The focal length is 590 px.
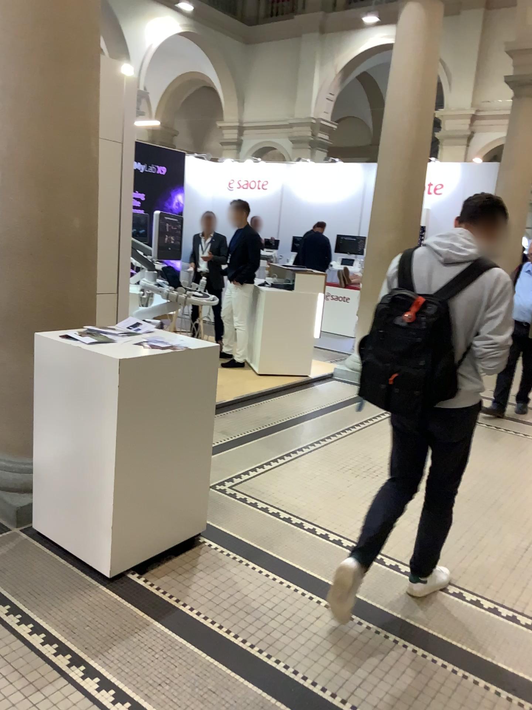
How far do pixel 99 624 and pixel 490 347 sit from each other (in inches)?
71.8

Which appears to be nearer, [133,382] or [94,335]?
[133,382]

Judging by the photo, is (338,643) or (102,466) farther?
(102,466)

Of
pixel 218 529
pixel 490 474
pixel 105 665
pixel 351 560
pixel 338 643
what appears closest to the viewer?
pixel 105 665

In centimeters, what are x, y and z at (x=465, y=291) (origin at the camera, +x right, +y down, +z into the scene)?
(72, -23, 215)

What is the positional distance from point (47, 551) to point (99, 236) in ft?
6.69

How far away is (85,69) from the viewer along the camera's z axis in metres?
2.88

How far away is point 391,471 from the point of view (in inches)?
99.0

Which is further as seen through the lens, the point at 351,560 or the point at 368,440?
the point at 368,440

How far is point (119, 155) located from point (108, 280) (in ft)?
2.72

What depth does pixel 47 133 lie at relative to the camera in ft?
9.15

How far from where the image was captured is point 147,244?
461 centimetres

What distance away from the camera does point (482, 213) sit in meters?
2.33

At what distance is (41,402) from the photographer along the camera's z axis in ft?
8.85

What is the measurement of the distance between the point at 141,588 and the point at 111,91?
2628mm

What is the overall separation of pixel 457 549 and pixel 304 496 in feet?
2.98

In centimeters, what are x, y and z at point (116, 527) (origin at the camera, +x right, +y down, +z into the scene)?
(-64, 74, 252)

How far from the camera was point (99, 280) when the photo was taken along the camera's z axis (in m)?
3.94

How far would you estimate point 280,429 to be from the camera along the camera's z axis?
4641mm

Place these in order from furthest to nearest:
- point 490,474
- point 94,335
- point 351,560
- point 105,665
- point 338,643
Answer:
1. point 490,474
2. point 94,335
3. point 351,560
4. point 338,643
5. point 105,665

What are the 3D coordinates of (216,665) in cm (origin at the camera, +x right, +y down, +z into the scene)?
(-18, 112, 212)

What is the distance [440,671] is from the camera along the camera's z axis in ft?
7.21

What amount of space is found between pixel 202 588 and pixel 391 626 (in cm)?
81
